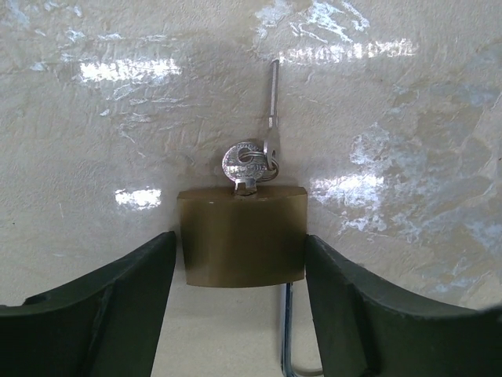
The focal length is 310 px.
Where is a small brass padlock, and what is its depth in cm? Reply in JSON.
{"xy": [245, 232], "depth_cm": 13.1}
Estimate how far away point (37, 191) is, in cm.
14.0
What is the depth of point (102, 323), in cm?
7.7
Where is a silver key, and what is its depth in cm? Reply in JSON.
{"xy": [243, 170], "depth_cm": 13.0}
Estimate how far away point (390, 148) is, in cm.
14.0
